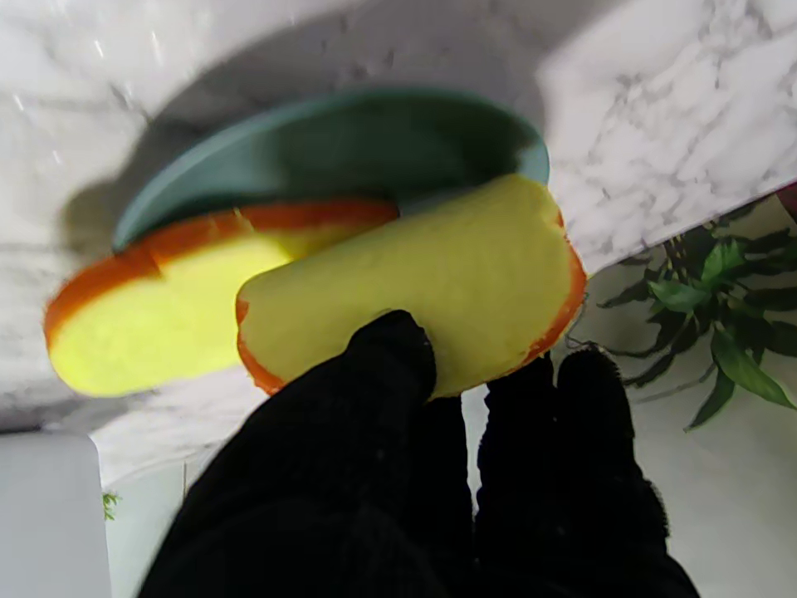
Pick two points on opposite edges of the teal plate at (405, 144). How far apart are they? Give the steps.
Physical span ≈ 12.1 cm
Edges: (147, 184), (535, 130)
Span in the image = √((535 - 147)² + (184 - 130)²) = 392 px
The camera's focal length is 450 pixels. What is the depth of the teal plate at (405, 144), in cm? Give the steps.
Depth = focal length · physical span / span in the image = 450 · 12.1 / 392 = 13.9 cm
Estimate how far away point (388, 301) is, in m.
0.122
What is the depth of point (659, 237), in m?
0.416
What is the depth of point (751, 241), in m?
0.645
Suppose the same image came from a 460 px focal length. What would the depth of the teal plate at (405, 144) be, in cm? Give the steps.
Depth = focal length · physical span / span in the image = 460 · 12.1 / 392 = 14.2 cm
